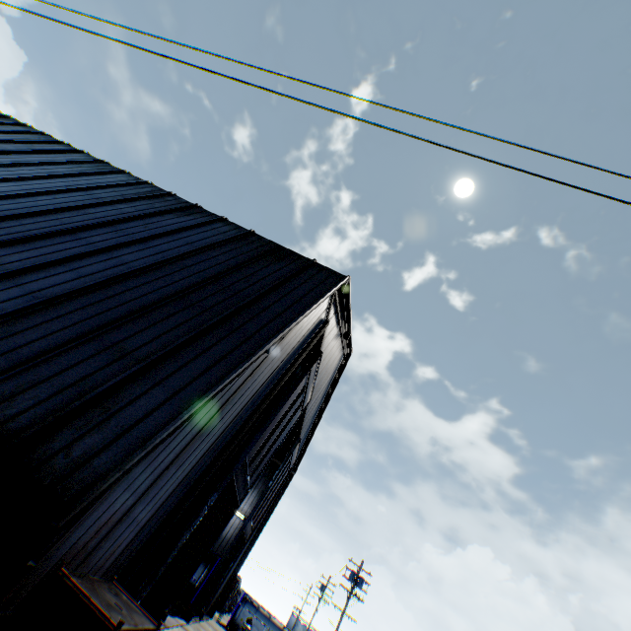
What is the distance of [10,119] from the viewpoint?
16484mm

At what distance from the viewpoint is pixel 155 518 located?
7262 millimetres

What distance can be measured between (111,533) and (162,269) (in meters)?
6.26

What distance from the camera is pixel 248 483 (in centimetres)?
1342

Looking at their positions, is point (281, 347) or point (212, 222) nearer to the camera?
point (281, 347)

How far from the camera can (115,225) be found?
10.4 metres

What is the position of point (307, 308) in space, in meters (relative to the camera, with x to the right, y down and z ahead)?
(-0.25, -0.22, 9.26)

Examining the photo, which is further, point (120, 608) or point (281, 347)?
point (281, 347)

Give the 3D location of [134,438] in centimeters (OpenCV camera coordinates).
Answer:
(-291, 198, 508)

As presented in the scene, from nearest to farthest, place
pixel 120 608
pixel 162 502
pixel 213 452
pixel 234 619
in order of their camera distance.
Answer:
pixel 120 608
pixel 162 502
pixel 213 452
pixel 234 619

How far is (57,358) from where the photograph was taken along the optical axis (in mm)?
5898

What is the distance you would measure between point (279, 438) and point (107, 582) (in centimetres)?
1012

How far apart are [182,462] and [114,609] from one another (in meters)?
2.93

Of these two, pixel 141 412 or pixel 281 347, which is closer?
pixel 141 412

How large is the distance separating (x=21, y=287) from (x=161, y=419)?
16.3ft

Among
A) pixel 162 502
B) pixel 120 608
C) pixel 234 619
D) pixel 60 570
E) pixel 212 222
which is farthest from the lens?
pixel 234 619

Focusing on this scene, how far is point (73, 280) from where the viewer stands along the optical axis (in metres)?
7.73

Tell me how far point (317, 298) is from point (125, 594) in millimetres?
7680

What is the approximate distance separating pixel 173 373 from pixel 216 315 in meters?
2.08

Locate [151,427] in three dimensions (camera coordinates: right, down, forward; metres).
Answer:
(-2.75, 1.87, 5.29)

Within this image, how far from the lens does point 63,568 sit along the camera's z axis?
13.7ft

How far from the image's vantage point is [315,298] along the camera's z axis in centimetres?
980

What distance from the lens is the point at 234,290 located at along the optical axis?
907 centimetres
